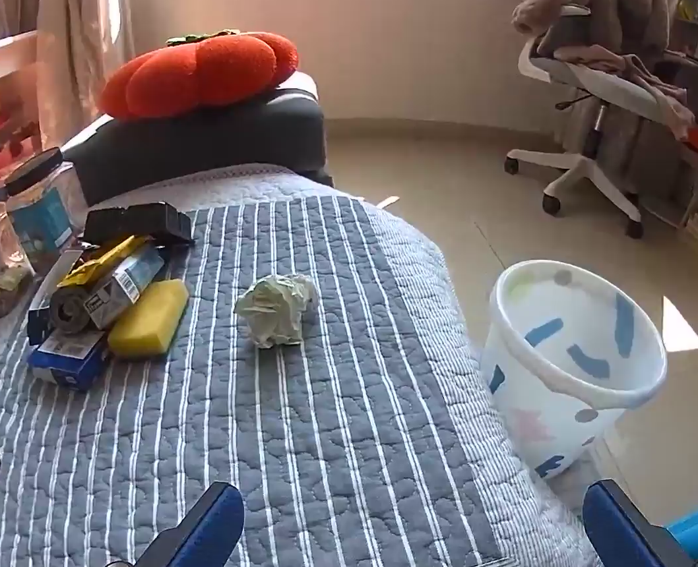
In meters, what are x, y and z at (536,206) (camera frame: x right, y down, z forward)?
(0.597, -0.275, 1.226)

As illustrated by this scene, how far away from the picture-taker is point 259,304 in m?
0.325

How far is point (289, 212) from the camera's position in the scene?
1.753 feet

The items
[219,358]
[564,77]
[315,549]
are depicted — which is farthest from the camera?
[564,77]

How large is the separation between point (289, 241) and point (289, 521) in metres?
0.330

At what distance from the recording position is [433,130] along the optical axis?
1.689 m

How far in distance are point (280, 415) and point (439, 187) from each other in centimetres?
112.4

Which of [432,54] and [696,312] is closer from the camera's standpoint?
[696,312]

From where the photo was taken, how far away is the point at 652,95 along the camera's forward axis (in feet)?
2.812

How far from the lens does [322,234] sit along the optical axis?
496 millimetres

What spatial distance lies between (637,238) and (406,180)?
0.816 m

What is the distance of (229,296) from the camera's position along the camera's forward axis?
1.358ft

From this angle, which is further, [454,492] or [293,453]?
[293,453]

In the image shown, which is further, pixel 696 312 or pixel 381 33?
pixel 381 33

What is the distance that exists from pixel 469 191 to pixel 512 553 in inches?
47.56

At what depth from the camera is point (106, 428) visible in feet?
0.940

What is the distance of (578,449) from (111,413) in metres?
0.446

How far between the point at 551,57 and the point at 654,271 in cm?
80.4

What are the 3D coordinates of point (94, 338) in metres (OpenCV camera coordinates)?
(-0.250, 0.038, 0.338)

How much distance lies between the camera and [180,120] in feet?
2.042

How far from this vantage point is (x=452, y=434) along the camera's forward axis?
27.7 centimetres

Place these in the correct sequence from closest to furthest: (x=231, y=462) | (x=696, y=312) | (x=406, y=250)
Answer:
(x=231, y=462), (x=406, y=250), (x=696, y=312)

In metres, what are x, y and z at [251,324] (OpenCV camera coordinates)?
(-0.082, 0.031, 0.332)
